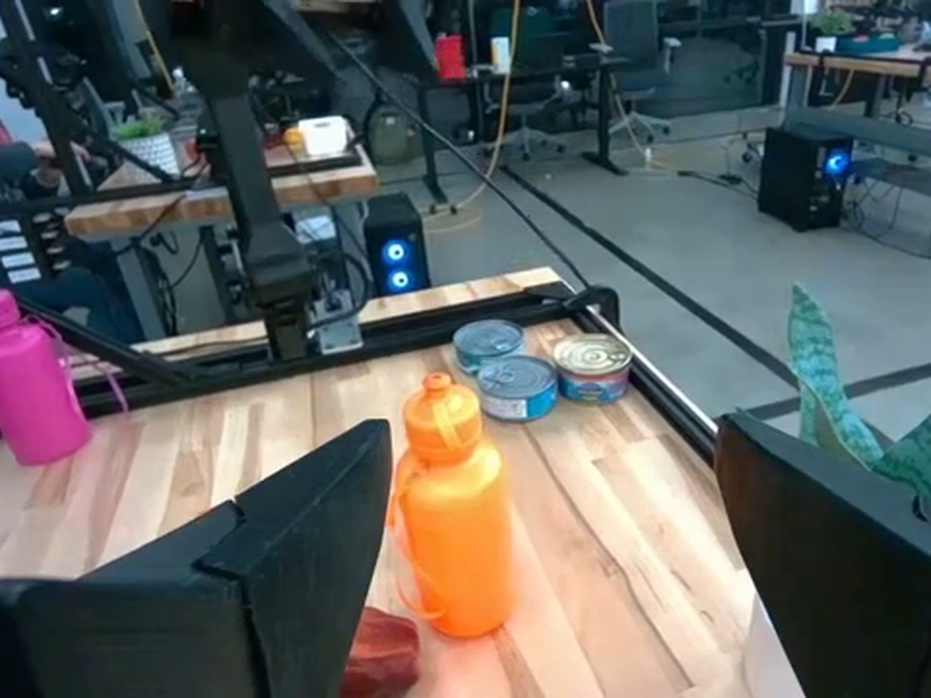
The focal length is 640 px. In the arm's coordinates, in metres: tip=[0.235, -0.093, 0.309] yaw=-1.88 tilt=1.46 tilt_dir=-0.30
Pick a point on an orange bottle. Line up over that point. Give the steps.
Orange bottle: at (449, 505)
Where the gripper would land: below the image
Gap right in the image ≈ -0.067 m
Gap up in the image ≈ 0.209 m
Image right, in the arm's axes = (cos(yaw), sin(yaw)) = (cos(-1.88), sin(-1.88)) = (-0.304, -0.953)
Image up, in the arm's axes = (-sin(yaw), cos(yaw)) = (0.953, -0.304)
Move = gap right * image right + gap up * image up = -0.067 * (-0.304, -0.953) + 0.209 * (0.953, -0.304) = (0.220, 0.000) m
Target = tip + move = (0.235, -0.093) + (0.220, 0.000) = (0.455, -0.093) m
Length of the move = sqrt(0.220^2 + 0.000^2) = 0.220 m
Lined up already (within 0.02 m)? 0.220 >= 0.02, so no
